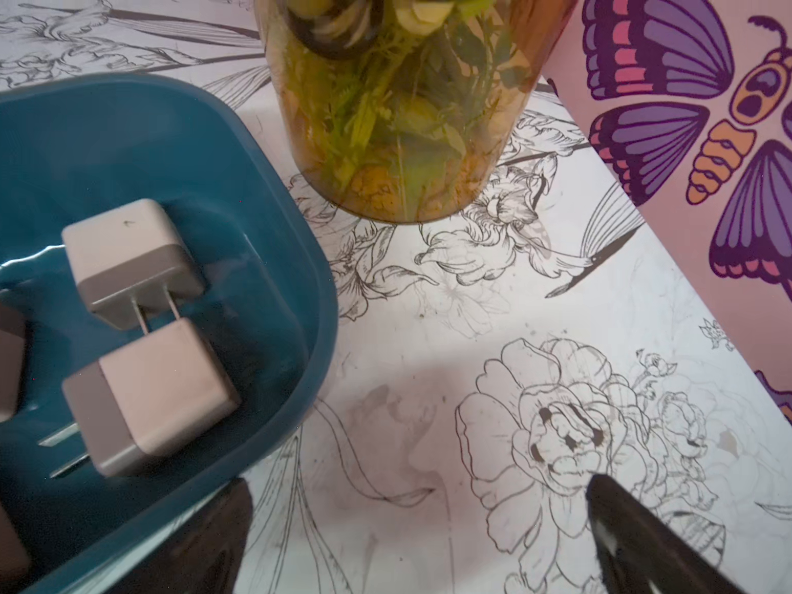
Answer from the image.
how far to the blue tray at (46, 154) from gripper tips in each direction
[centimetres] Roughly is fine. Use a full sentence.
Shift 17 centimeters to the left, 7 centimeters up and 10 centimeters forward.
